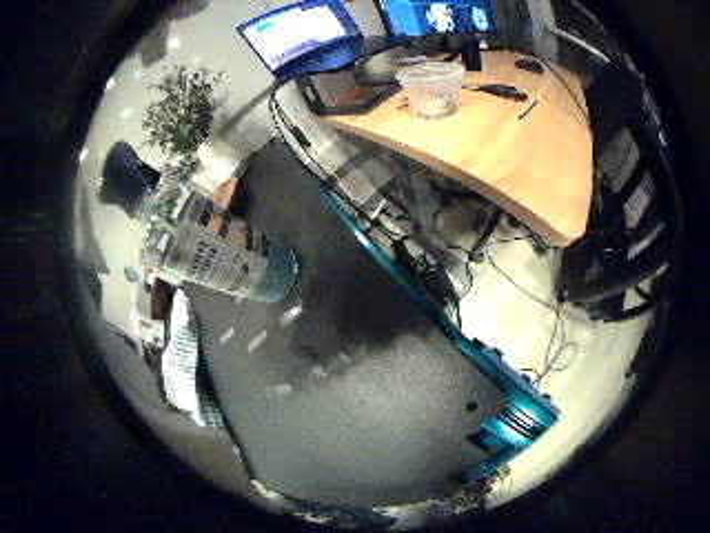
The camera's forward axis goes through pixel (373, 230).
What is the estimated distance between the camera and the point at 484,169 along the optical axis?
0.560 feet

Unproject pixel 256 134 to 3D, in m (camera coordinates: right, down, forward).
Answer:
(-0.464, -0.347, 0.496)

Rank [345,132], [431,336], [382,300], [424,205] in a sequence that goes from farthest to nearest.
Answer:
[345,132], [424,205], [382,300], [431,336]

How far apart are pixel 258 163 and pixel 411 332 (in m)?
0.550

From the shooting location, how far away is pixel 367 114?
0.336m

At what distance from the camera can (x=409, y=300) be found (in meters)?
0.124

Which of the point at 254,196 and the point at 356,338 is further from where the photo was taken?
the point at 254,196

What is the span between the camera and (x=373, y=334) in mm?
119

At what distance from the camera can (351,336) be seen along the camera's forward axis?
0.402 ft

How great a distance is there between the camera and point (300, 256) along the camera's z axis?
181 mm

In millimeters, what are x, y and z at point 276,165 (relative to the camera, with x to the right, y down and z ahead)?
(-239, -140, 343)

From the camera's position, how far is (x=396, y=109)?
0.310 metres

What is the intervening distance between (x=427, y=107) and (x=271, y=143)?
50.1cm

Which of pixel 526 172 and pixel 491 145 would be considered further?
pixel 491 145

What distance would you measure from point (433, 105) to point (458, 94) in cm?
5.1

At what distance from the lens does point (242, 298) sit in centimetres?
18.1

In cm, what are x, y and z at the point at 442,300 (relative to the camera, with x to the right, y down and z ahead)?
(30.8, 35.7, 71.5)

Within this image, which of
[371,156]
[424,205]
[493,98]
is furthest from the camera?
[371,156]

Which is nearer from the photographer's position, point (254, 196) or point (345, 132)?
point (254, 196)

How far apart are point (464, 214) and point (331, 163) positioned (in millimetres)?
812

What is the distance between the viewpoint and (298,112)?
540mm

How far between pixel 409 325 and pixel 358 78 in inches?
28.14
